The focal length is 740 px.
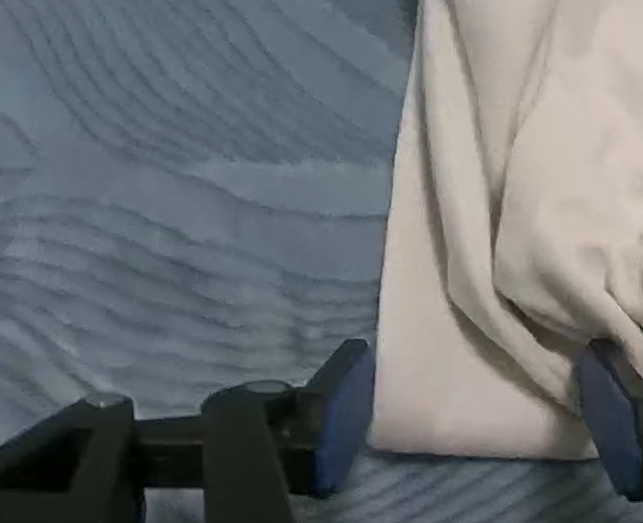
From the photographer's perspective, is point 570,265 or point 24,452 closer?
point 24,452

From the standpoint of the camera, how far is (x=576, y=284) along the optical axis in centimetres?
16.2

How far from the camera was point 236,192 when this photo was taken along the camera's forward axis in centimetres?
21.3

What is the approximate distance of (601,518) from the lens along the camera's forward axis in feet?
0.539

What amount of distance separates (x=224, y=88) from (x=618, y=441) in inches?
6.56

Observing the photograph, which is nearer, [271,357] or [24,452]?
[24,452]

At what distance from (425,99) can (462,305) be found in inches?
2.78

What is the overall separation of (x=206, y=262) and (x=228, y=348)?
1.00 inches

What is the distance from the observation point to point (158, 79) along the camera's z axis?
0.773 feet

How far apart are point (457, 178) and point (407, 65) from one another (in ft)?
0.186

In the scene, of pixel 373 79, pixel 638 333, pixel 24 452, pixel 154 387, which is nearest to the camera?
pixel 24 452

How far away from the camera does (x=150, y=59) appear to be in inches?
9.50

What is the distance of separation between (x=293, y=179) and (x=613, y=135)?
92 mm

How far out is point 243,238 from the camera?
20.6 centimetres

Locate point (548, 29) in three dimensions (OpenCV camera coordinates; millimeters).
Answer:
(68, -71, 212)

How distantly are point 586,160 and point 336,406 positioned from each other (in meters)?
0.111

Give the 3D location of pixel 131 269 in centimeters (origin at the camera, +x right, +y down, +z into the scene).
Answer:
(-5.3, 0.3, 20.3)

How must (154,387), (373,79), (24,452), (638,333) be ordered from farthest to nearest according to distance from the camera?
(373,79) > (154,387) > (638,333) > (24,452)

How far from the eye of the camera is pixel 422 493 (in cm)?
17.5

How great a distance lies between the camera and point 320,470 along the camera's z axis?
0.110m

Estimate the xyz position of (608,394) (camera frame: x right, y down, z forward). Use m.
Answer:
(0.049, 0.024, 0.121)

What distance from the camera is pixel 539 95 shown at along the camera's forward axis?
20.8cm

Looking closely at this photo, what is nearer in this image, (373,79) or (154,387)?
(154,387)
